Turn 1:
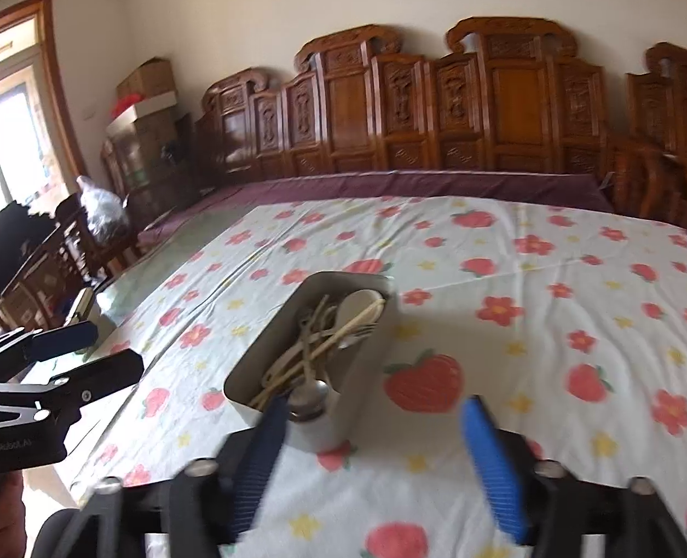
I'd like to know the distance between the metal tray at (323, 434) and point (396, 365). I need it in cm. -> Looks like 12.0 cm.
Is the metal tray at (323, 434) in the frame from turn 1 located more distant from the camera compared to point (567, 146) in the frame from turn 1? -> Nope
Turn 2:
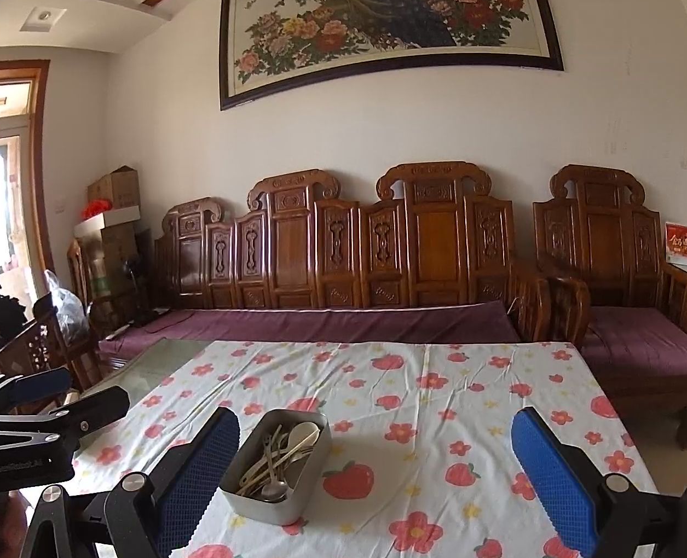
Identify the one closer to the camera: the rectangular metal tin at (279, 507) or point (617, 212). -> the rectangular metal tin at (279, 507)
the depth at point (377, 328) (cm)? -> 125.9 cm.
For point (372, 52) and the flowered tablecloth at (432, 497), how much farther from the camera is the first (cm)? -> Point (372, 52) is farther by 99.0 cm.
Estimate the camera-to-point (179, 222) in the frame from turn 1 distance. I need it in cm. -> Close to 141.4 cm.
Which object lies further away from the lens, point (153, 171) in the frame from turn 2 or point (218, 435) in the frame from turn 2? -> Point (153, 171) in the frame from turn 2 sits farther back.
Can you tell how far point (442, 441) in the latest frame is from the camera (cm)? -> Approximately 49.6 cm.
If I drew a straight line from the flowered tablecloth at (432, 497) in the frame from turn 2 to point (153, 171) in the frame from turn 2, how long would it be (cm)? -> I get 234.4 cm.
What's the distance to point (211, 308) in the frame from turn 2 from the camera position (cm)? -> I'd say 183.4 cm.
